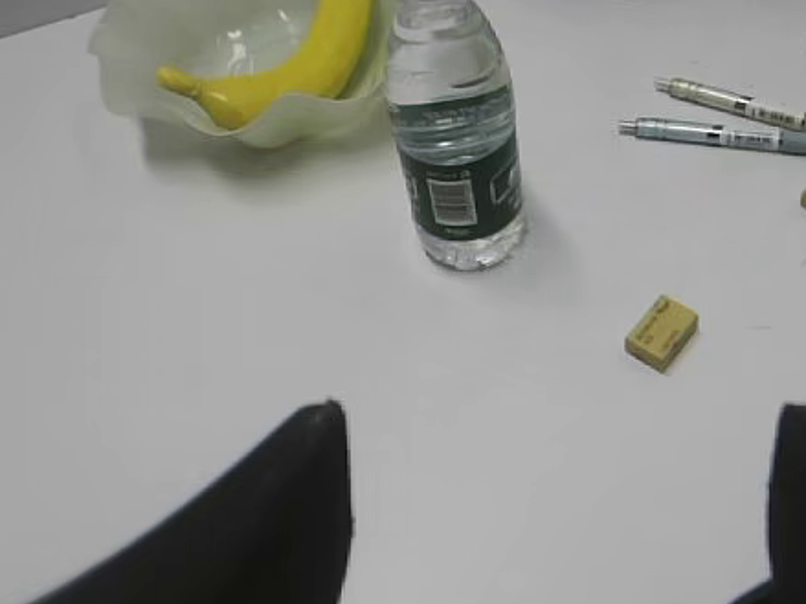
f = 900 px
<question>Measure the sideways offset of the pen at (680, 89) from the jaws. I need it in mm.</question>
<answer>right: 81</answer>
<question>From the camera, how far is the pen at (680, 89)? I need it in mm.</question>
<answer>545</answer>
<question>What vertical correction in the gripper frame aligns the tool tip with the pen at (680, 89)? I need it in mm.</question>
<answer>down: 47</answer>
